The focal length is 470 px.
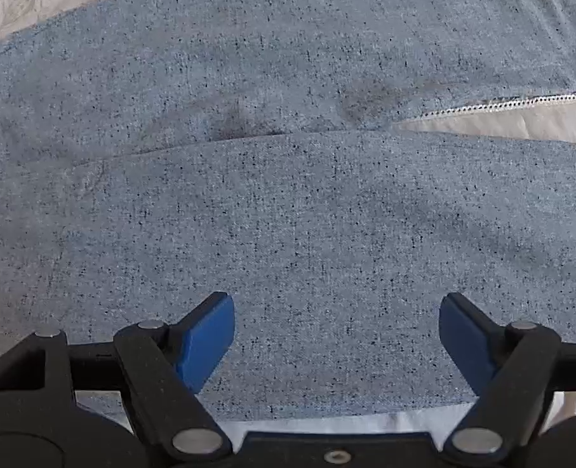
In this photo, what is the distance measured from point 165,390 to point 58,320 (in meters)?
0.275

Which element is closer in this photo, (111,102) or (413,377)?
(413,377)

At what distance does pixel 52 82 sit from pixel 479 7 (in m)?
0.392

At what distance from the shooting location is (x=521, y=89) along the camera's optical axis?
33.5cm

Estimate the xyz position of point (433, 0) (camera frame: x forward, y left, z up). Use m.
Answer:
(0.371, -0.127, 0.208)

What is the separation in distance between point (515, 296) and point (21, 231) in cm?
37.1

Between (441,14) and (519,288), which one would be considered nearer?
(519,288)

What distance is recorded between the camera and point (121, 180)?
33.8 cm

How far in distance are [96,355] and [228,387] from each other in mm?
206

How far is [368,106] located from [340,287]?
0.138 metres

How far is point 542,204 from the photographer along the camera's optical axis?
0.992 ft

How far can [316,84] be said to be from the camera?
0.355 meters

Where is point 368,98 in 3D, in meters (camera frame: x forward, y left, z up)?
(0.346, -0.061, 0.103)

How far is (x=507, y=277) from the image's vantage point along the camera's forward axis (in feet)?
0.964

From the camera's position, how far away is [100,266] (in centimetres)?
32.3

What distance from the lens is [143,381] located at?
8.1cm

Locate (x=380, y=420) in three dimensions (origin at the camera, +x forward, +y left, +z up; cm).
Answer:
(28.1, -5.6, -12.0)

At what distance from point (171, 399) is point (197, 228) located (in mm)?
257

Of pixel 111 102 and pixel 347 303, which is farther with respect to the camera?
pixel 111 102

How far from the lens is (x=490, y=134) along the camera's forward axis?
1.076 ft

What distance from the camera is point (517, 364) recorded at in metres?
0.081
